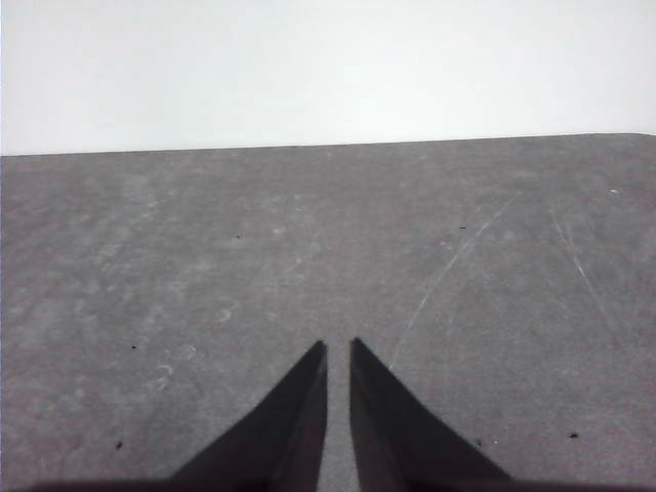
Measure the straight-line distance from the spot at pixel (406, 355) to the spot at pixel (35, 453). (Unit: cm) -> About 22.2 centimeters.
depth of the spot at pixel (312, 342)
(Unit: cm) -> It's 32.3 centimeters away.
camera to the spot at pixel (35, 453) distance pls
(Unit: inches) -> I'd say 9.8 inches.
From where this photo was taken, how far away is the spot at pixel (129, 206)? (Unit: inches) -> It's roughly 20.7 inches from the lens.
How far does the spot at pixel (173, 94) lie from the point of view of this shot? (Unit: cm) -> It's roughly 65.0 centimeters from the lens.
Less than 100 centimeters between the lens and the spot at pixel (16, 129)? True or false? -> true
